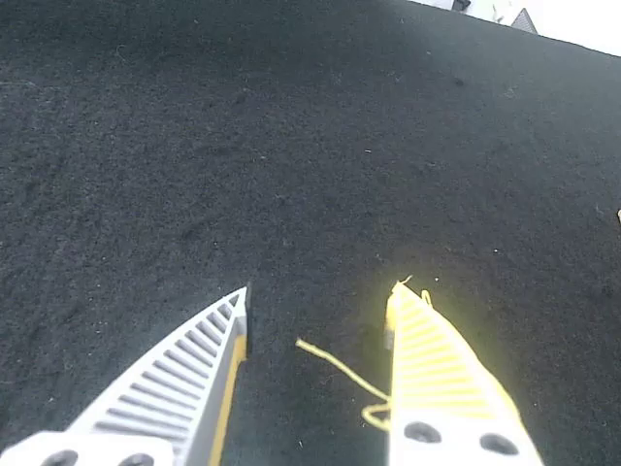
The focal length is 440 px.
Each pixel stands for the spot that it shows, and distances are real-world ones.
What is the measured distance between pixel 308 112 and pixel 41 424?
0.707 feet

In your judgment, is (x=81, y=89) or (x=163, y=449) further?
(x=81, y=89)

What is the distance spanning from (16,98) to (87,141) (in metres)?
0.05

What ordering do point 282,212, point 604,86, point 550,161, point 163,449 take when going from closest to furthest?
point 163,449 < point 282,212 < point 550,161 < point 604,86

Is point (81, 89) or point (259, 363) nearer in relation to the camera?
point (259, 363)

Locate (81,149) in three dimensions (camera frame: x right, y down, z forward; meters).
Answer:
(-0.114, -0.041, 0.233)

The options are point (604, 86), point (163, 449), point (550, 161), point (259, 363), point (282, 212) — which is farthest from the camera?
point (604, 86)

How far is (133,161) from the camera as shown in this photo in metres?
0.23

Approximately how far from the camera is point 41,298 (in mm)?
186

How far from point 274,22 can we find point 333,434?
0.28 meters

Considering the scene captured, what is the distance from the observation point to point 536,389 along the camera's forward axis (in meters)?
0.21

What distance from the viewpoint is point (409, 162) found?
27.6cm

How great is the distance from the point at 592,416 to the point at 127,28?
346 mm

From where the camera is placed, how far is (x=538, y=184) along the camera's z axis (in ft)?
0.94

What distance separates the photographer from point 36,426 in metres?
0.16

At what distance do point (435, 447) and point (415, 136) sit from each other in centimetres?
24.5

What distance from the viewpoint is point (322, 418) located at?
0.593 ft

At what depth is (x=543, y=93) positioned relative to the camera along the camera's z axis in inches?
13.63

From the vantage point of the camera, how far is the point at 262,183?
244 millimetres

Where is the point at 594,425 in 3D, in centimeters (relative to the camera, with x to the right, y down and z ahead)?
(13.5, 9.1, 20.2)

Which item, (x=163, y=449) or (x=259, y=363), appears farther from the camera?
(x=259, y=363)

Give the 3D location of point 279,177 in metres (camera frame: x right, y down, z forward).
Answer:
(-0.011, -0.029, 0.249)

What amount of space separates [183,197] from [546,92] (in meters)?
0.29
